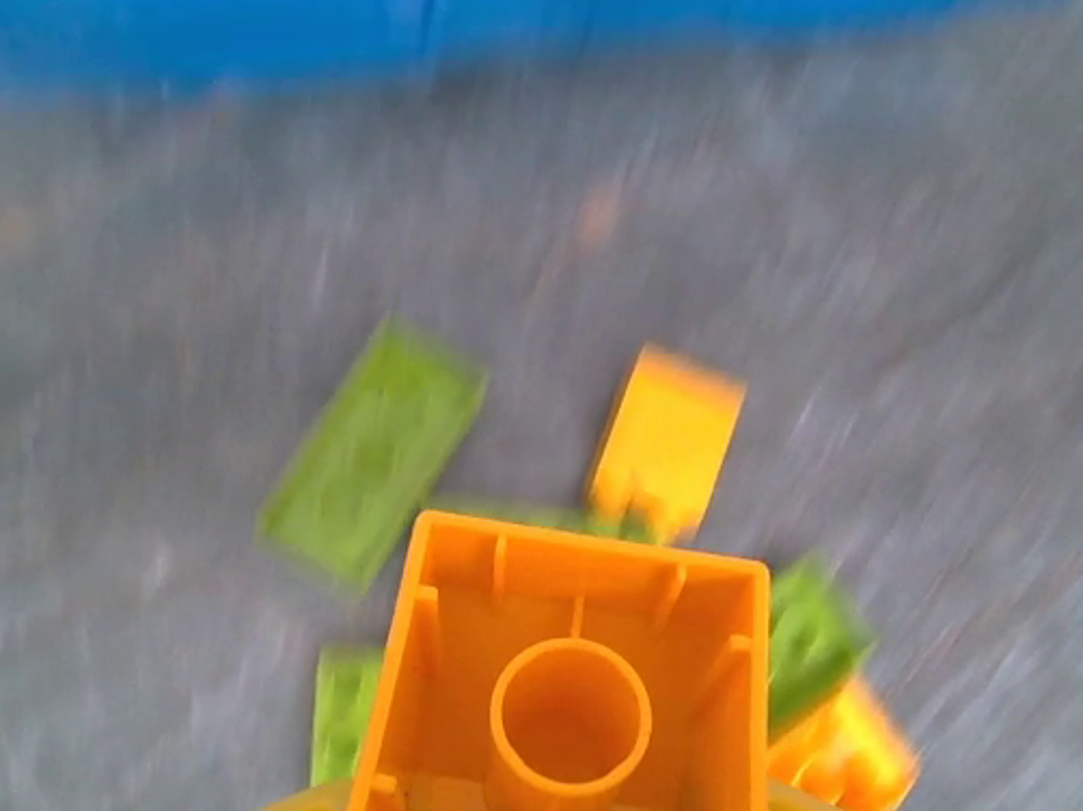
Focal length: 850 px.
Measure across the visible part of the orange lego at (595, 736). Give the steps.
Actual size ≈ 3.0 cm
Edges: (374, 713), (764, 755)
Size in the image = √((764 − 374)² + (755 − 713)²) = 392 px
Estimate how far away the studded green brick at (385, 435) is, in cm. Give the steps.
Actual size ≈ 6.6 cm
Edges: (306, 562), (440, 348)
Size in the image = √((440 − 306)² + (562 − 348)²) = 252 px
Distance from the camera = focal length × actual size ÷ size in the image = 850 × 6.6 ÷ 252 = 22.3 cm
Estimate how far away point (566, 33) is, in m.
0.228
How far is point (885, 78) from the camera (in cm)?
27.0
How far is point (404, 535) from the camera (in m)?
0.230
